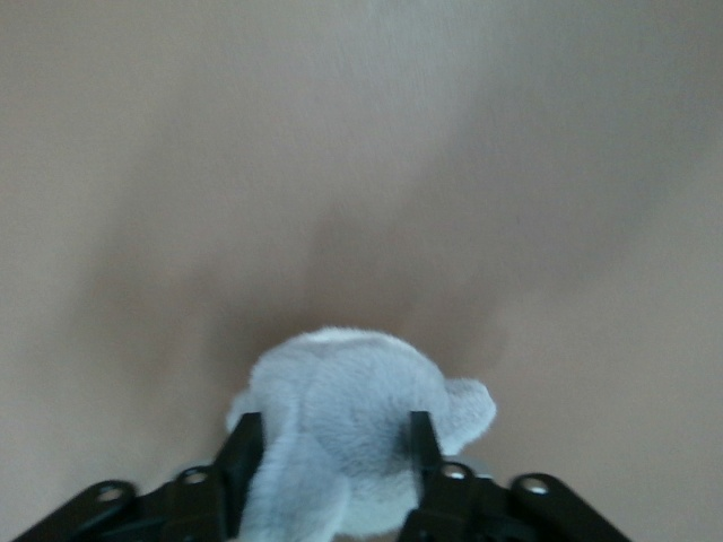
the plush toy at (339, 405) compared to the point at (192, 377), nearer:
plush toy at (339, 405)
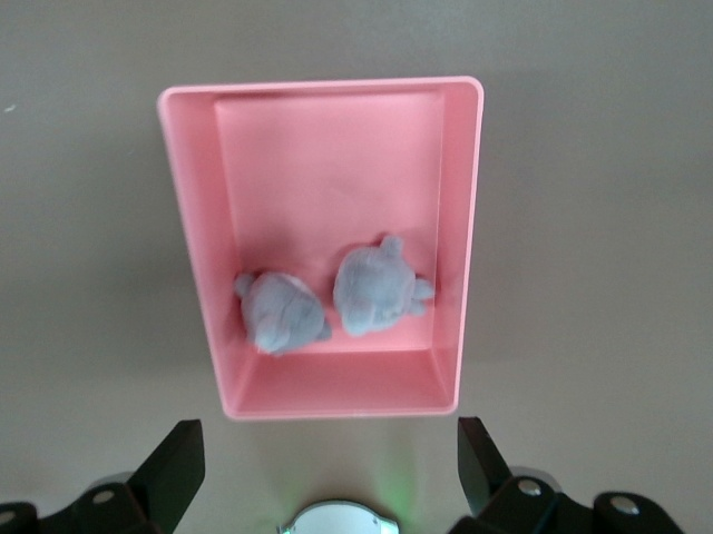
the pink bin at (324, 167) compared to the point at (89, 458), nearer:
pink bin at (324, 167)
